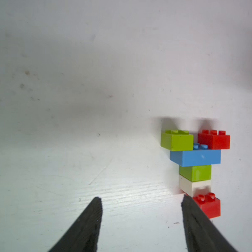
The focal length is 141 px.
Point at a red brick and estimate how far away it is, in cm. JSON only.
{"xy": [209, 207], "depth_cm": 18.2}
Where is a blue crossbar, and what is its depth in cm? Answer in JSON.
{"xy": [194, 157], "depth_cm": 18.0}
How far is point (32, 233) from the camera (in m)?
0.156
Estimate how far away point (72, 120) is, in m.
0.166
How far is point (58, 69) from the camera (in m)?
0.162
